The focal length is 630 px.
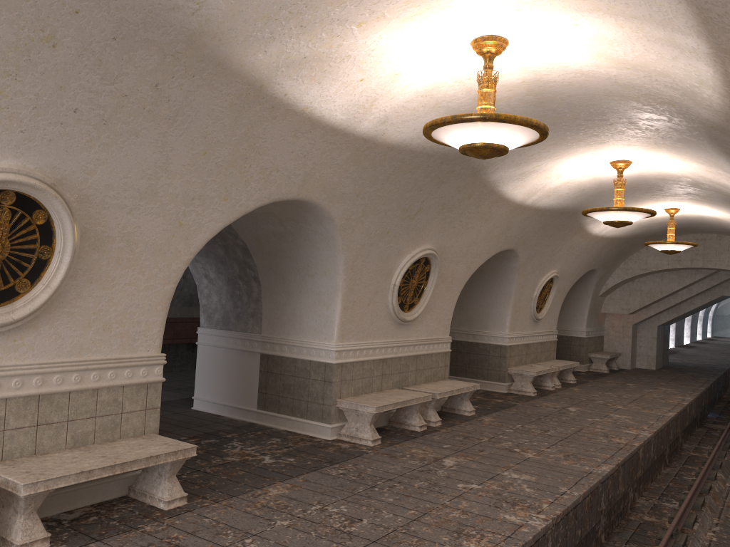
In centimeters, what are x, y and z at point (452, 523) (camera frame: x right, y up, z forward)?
(74, -212, 536)

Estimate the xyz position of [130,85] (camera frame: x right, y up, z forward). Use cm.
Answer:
(-165, 133, 447)

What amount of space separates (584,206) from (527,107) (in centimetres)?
560

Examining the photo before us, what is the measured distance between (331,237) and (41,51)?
162 inches

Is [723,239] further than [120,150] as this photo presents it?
Yes

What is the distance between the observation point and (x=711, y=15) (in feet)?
10.9

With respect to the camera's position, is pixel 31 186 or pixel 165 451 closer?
pixel 31 186

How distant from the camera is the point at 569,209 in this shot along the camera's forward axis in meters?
11.6

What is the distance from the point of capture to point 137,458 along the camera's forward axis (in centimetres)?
497

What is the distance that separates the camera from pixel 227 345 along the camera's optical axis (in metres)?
9.19

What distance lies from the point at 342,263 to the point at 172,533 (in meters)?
3.89

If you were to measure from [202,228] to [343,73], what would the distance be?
1916mm

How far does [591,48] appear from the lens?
4.95 meters

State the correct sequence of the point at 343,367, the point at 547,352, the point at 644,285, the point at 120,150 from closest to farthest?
the point at 120,150
the point at 343,367
the point at 547,352
the point at 644,285

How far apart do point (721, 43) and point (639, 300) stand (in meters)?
16.3

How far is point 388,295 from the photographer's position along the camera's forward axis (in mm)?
8980

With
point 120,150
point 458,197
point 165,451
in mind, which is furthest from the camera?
point 458,197

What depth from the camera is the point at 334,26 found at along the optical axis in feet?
15.4

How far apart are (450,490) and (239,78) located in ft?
14.1

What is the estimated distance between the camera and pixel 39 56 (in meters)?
3.94

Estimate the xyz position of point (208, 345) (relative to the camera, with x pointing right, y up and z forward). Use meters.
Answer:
(-2.32, -1.07, 9.39)

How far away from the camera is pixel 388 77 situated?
18.4 feet
